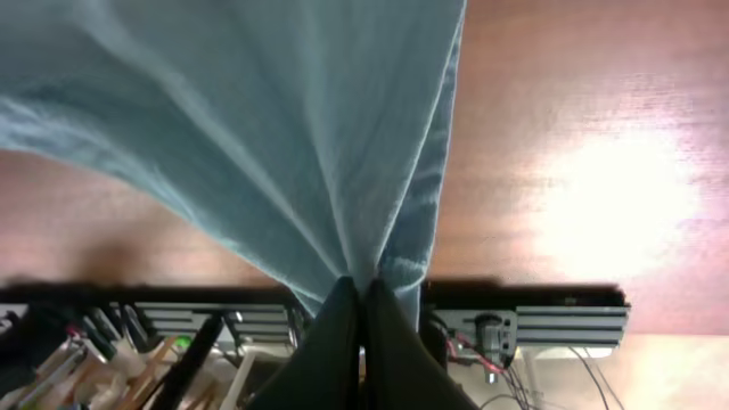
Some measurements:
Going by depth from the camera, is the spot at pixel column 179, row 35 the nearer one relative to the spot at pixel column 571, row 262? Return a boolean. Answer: True
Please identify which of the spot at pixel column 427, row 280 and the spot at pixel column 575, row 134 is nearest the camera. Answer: The spot at pixel column 575, row 134.
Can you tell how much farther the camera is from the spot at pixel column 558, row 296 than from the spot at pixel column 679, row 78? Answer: 11.8 centimeters.
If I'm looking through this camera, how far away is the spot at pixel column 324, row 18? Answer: 24.5 centimeters.
